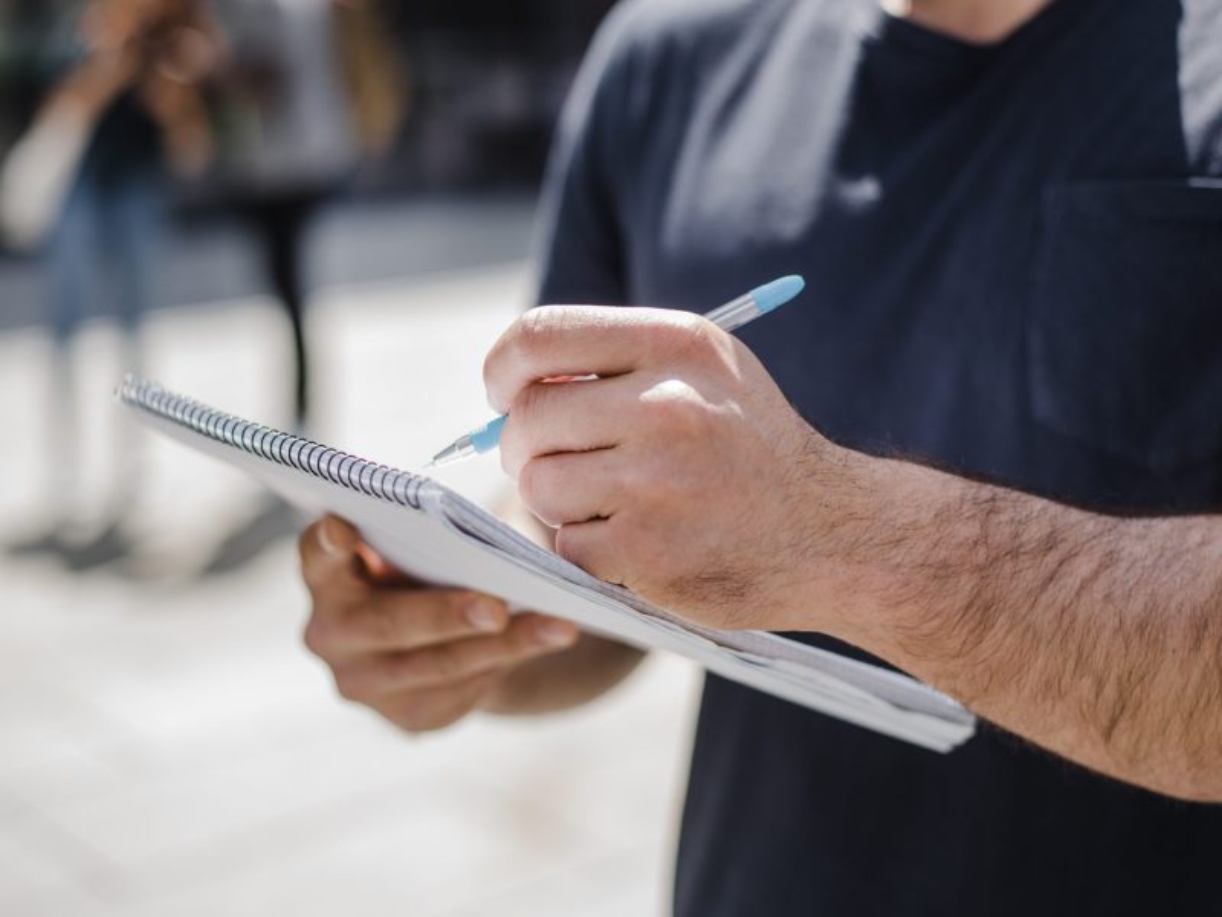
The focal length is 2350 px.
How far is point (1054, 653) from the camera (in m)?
0.75
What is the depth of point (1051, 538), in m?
0.76
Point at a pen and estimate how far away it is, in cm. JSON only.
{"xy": [718, 318], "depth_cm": 78.0}
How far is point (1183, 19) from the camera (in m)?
0.89
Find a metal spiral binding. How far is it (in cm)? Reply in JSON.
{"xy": [274, 443], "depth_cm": 74.8}
